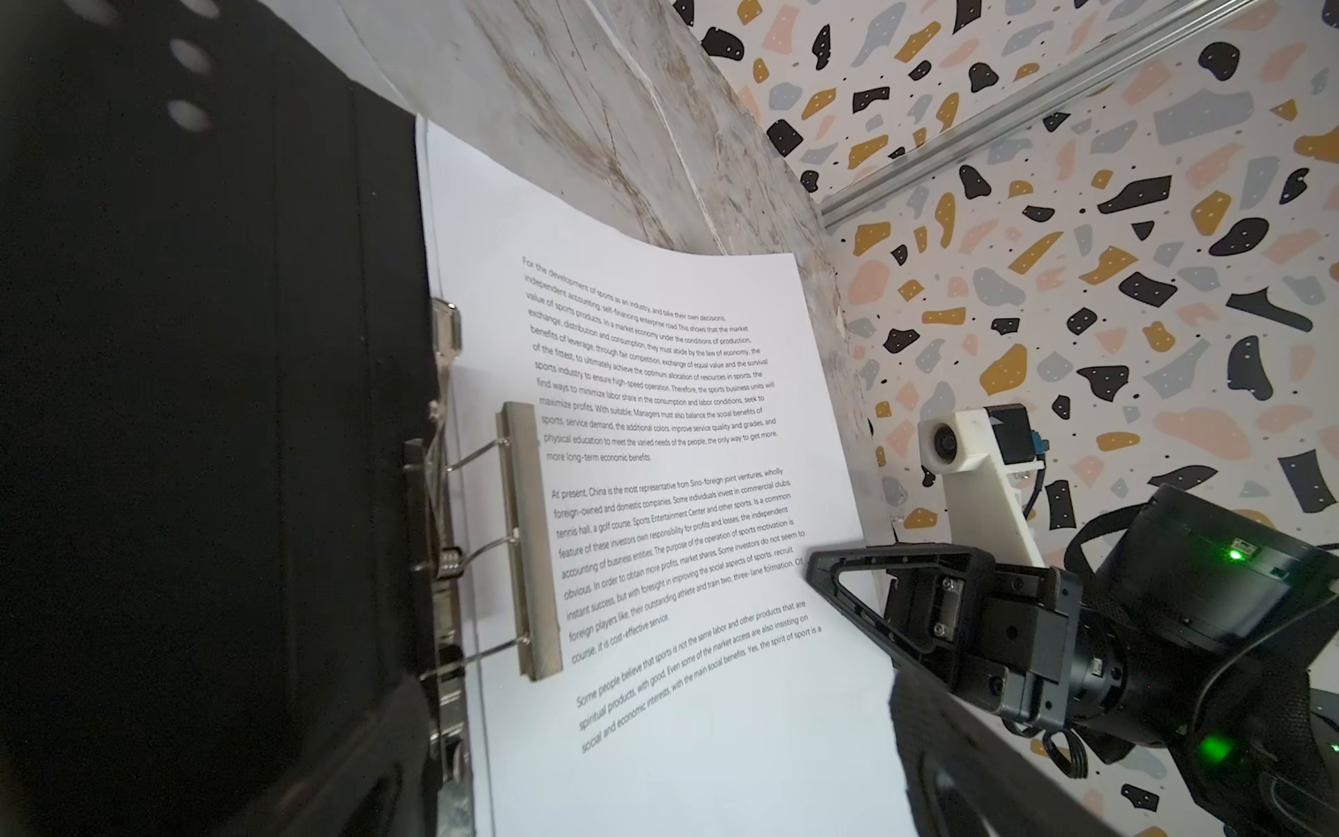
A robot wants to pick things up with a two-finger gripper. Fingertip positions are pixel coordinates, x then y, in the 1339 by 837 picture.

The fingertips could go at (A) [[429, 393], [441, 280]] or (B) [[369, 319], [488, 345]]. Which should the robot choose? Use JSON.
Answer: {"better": "B", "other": "slips"}

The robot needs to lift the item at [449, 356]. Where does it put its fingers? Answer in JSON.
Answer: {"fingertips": [[378, 323], [479, 339]]}

